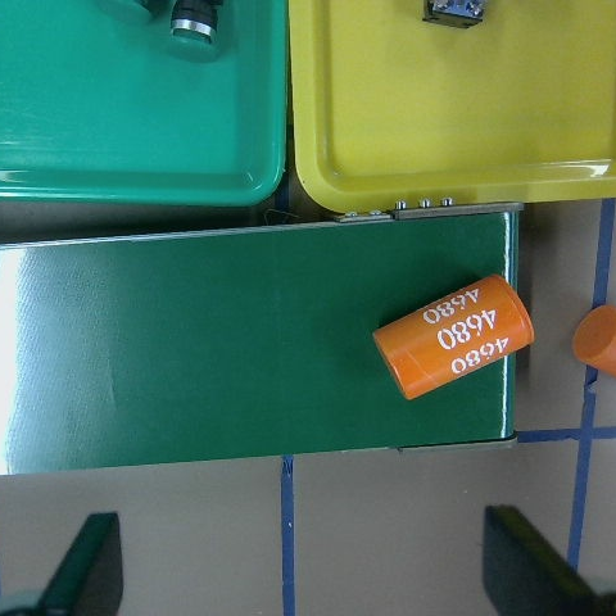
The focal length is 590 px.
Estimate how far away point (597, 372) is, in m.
0.46
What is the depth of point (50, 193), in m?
0.40
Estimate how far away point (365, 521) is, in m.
0.48
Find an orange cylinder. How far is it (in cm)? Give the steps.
Location: (466, 330)
Endpoints: (389, 366), (522, 304)
Apparent size = √((522 - 389)² + (366 - 304)²) = 147 px
Actual size ≈ 8.7 cm
Distance = focal length · actual size / apparent size = 590 · 8.7 / 147 = 34.9 cm
